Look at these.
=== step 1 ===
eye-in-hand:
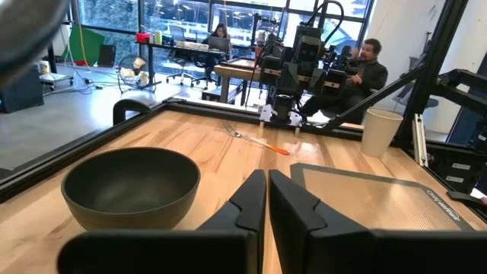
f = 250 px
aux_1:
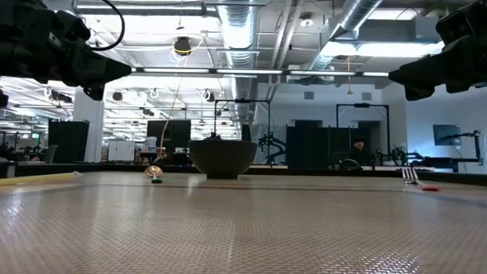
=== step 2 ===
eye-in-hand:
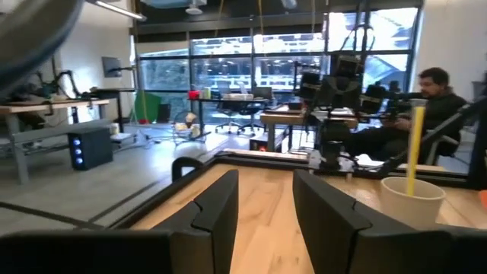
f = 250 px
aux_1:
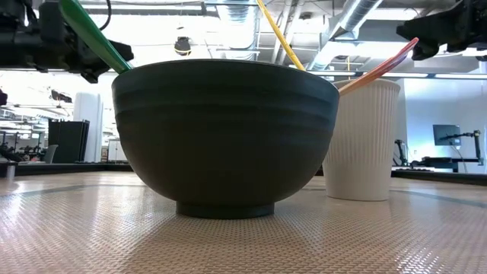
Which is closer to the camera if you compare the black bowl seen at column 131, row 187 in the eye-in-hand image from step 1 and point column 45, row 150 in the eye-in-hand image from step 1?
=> the black bowl seen at column 131, row 187 in the eye-in-hand image from step 1
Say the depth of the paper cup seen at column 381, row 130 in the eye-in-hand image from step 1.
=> ~24.2 inches
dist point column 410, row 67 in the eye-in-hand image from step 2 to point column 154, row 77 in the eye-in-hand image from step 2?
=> ~192.5 inches
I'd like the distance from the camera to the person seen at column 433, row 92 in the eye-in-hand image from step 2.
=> ~87.2 inches
